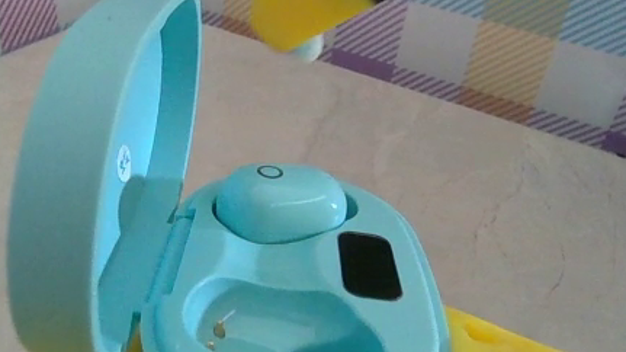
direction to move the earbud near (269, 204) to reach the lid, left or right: left
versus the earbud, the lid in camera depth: closer
